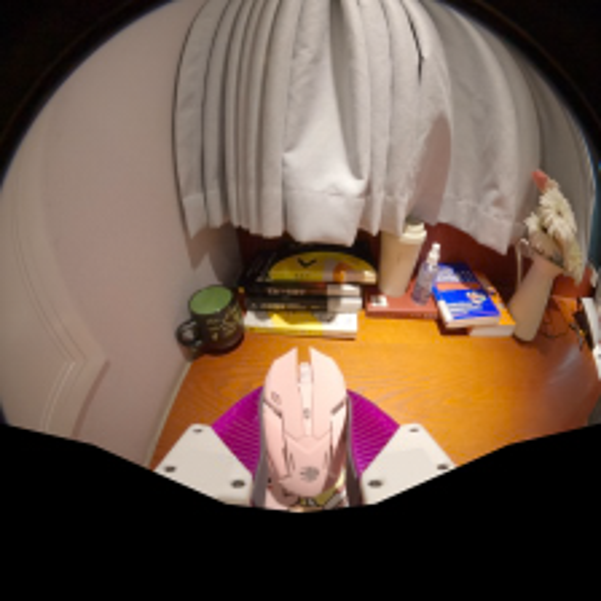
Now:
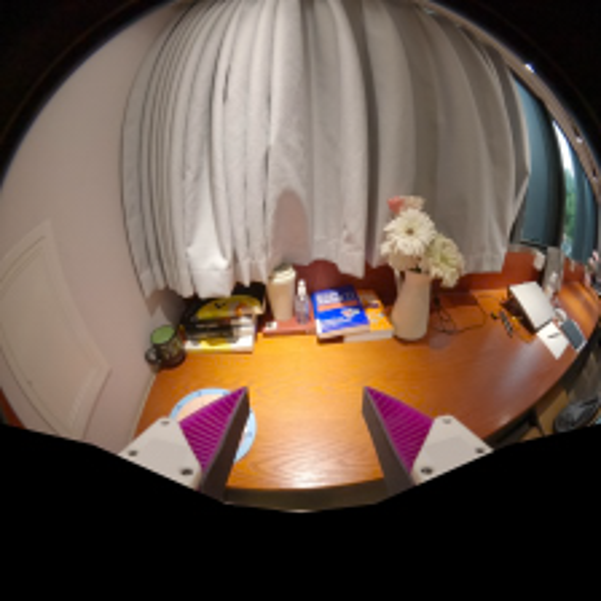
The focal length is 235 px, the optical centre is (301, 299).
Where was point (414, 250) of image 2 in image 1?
[568, 236]
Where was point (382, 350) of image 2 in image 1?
[506, 350]
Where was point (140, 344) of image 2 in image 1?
[172, 314]
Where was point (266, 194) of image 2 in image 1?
[419, 110]
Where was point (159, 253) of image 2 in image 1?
[223, 168]
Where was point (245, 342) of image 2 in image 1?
[346, 322]
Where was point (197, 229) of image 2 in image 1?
[308, 127]
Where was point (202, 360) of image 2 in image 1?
[273, 346]
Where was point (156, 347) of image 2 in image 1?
[199, 320]
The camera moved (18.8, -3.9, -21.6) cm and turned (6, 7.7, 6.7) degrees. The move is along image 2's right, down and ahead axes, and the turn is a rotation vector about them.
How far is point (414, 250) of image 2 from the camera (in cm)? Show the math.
Match in image 1: (568, 236)
Lens distortion: too large to triangulate
Estimated depth ≈ 44.4 cm
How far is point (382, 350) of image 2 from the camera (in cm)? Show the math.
Match in image 1: (506, 350)
Lens distortion: too large to triangulate
Estimated depth ≈ 61.6 cm
